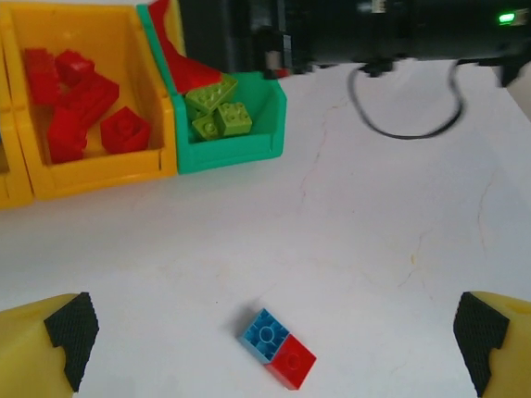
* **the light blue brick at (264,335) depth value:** 12.4 in.
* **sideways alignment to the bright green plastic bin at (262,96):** Left 0.3 in.
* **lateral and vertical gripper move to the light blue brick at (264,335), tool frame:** Left 0.2 in and down 7.5 in.
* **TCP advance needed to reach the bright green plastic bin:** 13.2 in.
